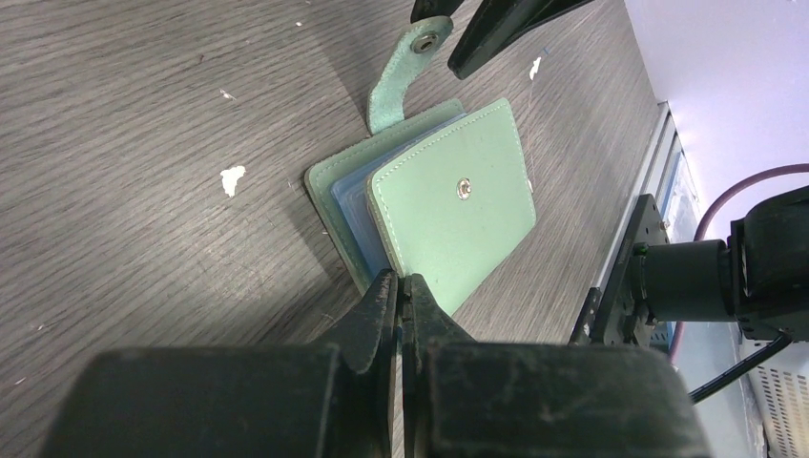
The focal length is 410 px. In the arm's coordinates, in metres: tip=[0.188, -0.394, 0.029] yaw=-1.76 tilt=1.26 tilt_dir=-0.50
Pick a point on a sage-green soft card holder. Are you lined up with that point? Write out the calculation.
Sage-green soft card holder: at (450, 202)
Going straight down, the gripper lands at: (372, 284)
Error right in the picture: about 0.018 m
Error up in the picture: about 0.031 m
Picture right, in the arm's axes = (cos(yaw), sin(yaw)) = (cos(-1.76), sin(-1.76)) = (-0.188, -0.982)
Picture up, in the arm's axes = (-sin(yaw), cos(yaw)) = (0.982, -0.188)
Move = error right * picture right + error up * picture up = 0.018 * (-0.188, -0.982) + 0.031 * (0.982, -0.188) = (0.027, -0.024) m
Goal = tip + move = (0.188, -0.394) + (0.027, -0.024) = (0.215, -0.418) m
Distance to move = sqrt(0.027^2 + (-0.024)^2) = 0.036 m
Lined up (within 0.02 m)? 0.036 >= 0.02, so no
